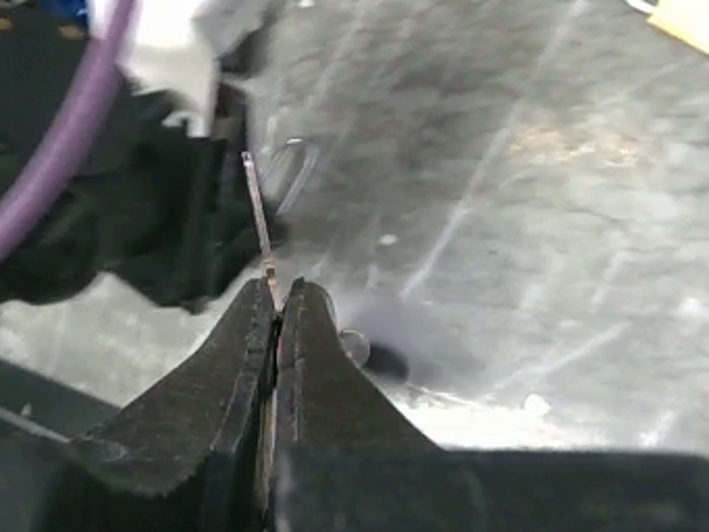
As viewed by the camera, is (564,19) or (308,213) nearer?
(564,19)

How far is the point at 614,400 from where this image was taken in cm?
36.3

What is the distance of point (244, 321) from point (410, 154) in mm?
303

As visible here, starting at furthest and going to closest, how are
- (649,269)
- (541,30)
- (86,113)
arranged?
(541,30) > (649,269) > (86,113)

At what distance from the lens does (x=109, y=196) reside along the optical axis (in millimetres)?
298

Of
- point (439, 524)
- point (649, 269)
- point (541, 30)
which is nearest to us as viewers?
point (439, 524)

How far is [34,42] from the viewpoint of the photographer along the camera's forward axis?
21.5 centimetres

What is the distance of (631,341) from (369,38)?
0.200 meters

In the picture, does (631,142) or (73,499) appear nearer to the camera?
(73,499)

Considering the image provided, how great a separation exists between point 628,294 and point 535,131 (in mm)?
84

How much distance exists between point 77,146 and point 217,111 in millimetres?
120

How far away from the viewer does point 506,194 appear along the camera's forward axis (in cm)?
38.8

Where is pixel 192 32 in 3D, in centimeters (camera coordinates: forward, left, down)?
(28.8, 5.9, -8.5)

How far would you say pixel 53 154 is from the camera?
0.660 ft

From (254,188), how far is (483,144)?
0.368 feet

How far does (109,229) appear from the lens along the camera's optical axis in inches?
11.89

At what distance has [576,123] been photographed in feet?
1.221

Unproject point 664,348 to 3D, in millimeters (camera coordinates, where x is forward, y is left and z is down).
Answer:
(353, -129, 34)

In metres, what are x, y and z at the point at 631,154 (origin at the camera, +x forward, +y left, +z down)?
(0.361, -0.120, -0.049)

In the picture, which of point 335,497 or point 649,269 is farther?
point 649,269

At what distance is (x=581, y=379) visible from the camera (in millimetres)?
370

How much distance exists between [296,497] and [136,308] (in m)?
0.487

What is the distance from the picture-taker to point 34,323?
1.799 feet
